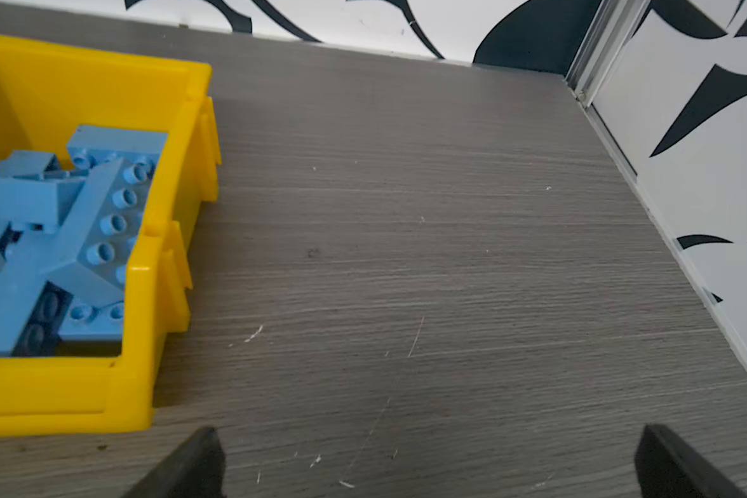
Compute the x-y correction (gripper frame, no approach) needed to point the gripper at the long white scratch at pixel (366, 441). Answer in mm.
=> Left by 34 millimetres / down by 116 millimetres
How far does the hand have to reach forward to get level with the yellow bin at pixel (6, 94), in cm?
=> Approx. 18.1 centimetres
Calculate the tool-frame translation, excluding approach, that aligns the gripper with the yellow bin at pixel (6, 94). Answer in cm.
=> Left by 23.8 centimetres / up by 3.0 centimetres
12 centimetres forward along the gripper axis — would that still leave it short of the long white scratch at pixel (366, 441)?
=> No
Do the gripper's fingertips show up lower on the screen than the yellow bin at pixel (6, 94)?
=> Yes
